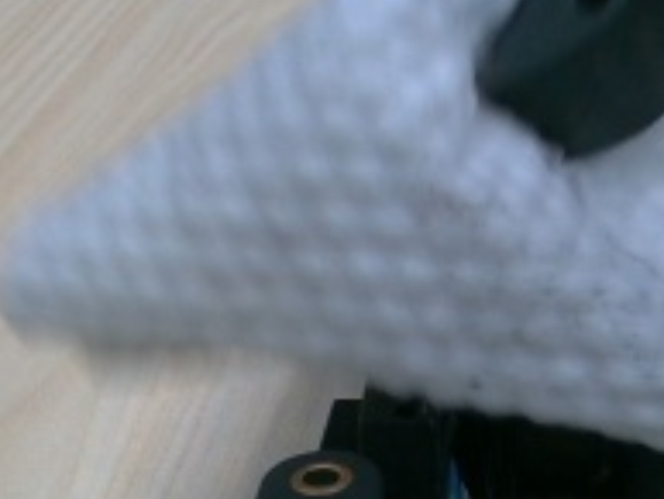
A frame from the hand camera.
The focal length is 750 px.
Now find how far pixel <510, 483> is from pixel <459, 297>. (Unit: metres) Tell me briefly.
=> The distance of pixel <459, 297> from pixel <510, 483> is about 0.036 metres.
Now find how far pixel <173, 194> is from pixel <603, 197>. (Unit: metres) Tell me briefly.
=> The distance of pixel <603, 197> from pixel <173, 194> is about 0.040 metres.
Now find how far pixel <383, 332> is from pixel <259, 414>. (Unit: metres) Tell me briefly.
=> The distance of pixel <259, 414> from pixel <383, 332> is about 0.088 metres.
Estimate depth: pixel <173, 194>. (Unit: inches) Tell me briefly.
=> Pixel <173, 194> has a depth from the camera of 2.4 inches.
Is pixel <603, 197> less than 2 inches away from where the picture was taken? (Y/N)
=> N
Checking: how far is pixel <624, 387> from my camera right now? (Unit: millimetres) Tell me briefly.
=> Pixel <624, 387> sits 65 millimetres from the camera.
